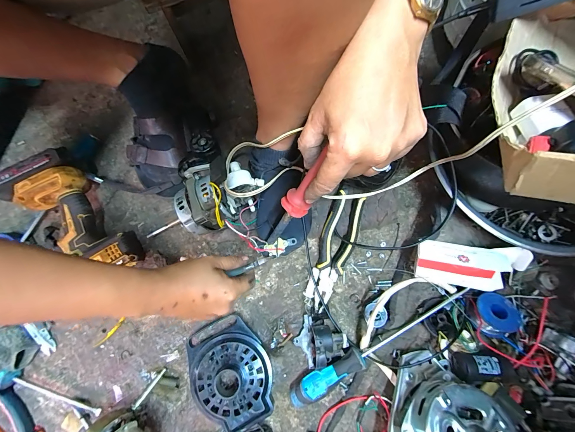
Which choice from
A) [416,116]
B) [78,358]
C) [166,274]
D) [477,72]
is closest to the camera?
[416,116]

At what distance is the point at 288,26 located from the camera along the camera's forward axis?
172 mm

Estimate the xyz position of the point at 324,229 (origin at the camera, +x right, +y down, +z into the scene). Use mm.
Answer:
(59, 22, 420)

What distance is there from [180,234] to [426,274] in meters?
0.399

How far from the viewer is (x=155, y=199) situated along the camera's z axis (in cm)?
47.4

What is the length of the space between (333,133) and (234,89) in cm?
42.0

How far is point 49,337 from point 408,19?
0.598 m

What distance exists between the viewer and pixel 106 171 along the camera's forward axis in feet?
1.616

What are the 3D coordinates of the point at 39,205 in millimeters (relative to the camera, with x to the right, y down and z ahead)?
(-390, -17, 412)

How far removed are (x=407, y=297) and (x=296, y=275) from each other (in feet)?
0.568

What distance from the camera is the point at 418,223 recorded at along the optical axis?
448 millimetres

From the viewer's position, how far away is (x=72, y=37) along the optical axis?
33.7cm

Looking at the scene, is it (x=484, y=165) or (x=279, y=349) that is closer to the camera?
(x=484, y=165)

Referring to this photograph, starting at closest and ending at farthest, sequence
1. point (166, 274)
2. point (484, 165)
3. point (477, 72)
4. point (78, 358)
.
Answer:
point (166, 274), point (484, 165), point (477, 72), point (78, 358)

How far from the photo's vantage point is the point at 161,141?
442 mm

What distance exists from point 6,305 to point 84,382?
0.285 m

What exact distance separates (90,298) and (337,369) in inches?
12.02

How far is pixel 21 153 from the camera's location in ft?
1.680

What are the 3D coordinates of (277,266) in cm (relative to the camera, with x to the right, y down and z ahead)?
(-1.7, 8.4, 43.3)

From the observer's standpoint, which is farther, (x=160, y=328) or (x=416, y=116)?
(x=160, y=328)

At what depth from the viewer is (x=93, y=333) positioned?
405mm

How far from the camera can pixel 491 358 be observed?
0.339 m

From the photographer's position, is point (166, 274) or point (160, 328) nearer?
point (166, 274)
